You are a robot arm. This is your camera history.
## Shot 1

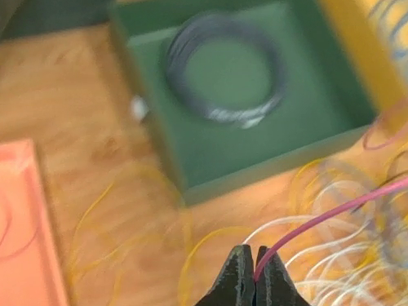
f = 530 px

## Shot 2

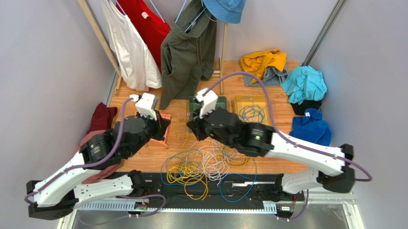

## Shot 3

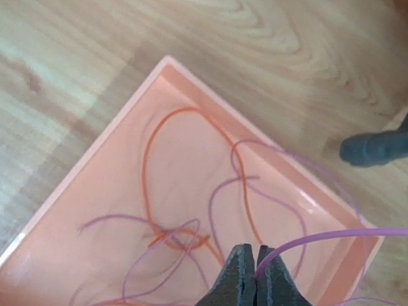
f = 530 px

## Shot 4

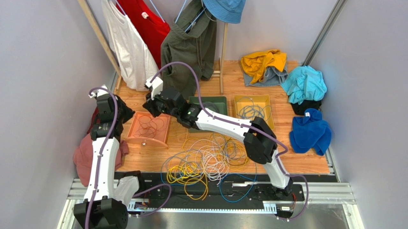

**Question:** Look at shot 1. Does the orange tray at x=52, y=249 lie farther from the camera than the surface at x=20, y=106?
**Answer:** No

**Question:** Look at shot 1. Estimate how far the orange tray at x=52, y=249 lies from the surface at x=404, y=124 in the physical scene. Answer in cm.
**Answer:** About 34.1 cm, straight-line.

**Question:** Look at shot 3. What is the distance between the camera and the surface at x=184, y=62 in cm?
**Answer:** The surface at x=184, y=62 sits about 34.7 cm away.

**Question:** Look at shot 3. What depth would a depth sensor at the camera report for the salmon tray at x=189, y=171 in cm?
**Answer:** Somewhere near 33.8 cm.

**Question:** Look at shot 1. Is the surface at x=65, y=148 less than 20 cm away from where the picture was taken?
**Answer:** No

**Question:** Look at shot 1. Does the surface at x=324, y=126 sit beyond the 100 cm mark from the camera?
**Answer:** No

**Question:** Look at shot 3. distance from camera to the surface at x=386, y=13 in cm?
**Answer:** Close to 39.5 cm.

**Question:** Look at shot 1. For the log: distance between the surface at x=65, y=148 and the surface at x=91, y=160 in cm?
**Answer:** roughly 2.4 cm

